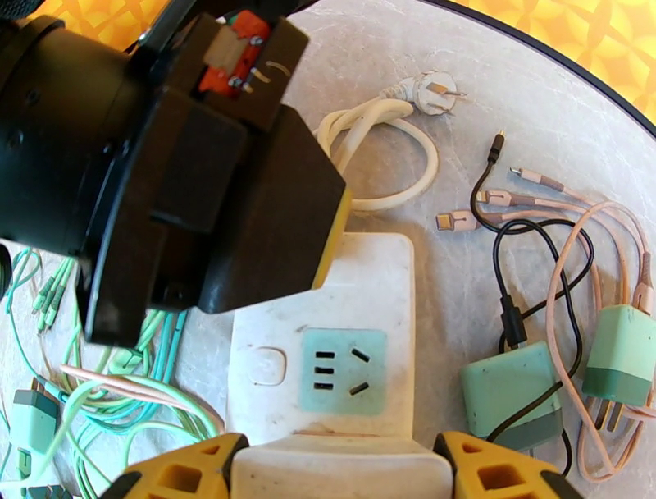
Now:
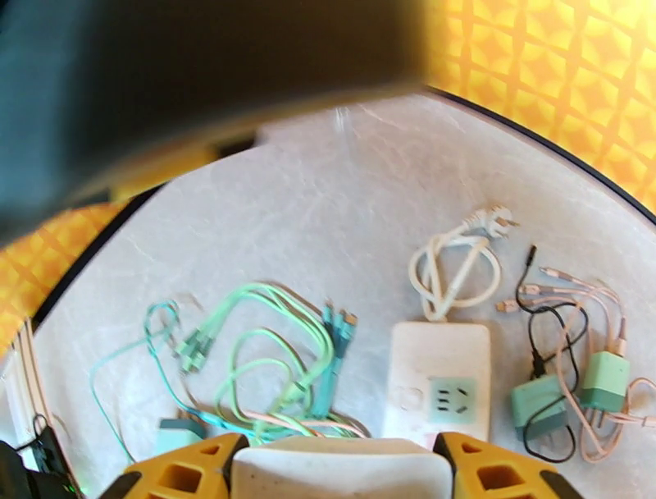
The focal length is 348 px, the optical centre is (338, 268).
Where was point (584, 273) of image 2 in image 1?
[579, 182]
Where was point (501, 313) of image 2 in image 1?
[445, 232]
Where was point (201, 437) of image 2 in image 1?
[49, 413]
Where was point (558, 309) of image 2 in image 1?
[545, 227]
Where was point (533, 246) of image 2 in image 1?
[498, 136]
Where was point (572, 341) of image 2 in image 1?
[570, 282]
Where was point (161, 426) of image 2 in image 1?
[14, 400]
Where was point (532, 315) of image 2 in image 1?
[500, 236]
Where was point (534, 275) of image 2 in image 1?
[501, 177]
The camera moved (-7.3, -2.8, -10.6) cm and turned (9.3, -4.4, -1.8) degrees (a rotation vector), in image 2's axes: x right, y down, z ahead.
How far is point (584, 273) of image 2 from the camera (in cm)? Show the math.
Same point in image 1: (579, 182)
Lens distortion: too large to triangulate
Depth ≈ 28.3 cm
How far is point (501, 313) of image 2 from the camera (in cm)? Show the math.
Same point in image 1: (445, 232)
Lens distortion: too large to triangulate
Depth ≈ 28.1 cm
